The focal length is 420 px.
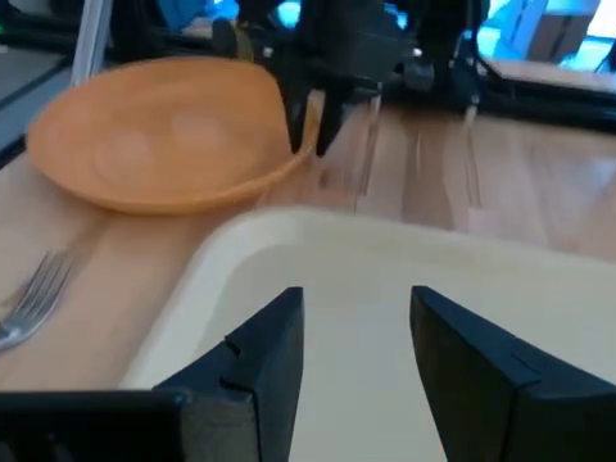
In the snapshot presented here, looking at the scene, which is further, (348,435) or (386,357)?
(386,357)

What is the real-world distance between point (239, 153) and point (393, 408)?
26.3 centimetres

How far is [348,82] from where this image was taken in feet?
1.108

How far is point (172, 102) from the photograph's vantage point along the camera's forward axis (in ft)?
1.463

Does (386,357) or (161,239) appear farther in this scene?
(161,239)

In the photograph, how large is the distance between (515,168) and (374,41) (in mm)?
212

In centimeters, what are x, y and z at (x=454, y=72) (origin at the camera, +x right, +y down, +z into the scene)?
(16.4, -17.6, 45.7)

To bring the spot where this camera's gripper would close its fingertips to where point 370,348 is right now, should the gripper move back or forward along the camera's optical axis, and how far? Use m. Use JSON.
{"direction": "forward", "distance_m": 0.142}

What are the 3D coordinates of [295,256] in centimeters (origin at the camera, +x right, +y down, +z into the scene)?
(-0.8, 1.8, 29.9)

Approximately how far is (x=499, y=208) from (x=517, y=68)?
12.57 inches

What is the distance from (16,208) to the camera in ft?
1.093

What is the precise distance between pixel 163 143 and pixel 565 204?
1.237 ft

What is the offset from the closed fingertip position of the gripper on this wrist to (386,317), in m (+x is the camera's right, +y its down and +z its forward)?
(0.036, 0.037, 0.159)

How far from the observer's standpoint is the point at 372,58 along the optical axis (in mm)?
287

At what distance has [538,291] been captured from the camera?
281 millimetres

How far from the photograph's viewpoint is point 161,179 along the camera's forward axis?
1.200 feet

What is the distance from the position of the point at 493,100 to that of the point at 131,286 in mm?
427

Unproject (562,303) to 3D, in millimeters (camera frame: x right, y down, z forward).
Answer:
(174, 49, 277)

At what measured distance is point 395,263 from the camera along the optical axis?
11.67 inches

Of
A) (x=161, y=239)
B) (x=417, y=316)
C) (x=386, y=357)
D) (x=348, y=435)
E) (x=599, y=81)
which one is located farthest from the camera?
(x=599, y=81)

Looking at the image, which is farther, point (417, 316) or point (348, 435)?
point (348, 435)

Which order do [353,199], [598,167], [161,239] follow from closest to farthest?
[161,239]
[353,199]
[598,167]

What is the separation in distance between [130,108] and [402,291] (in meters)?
0.330

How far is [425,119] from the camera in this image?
464 mm

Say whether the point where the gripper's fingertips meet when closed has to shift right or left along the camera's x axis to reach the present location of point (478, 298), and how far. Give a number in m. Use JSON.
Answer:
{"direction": "right", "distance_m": 0.101}

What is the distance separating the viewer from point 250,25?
30.3 centimetres

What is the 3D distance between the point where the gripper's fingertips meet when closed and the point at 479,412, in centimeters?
4.4
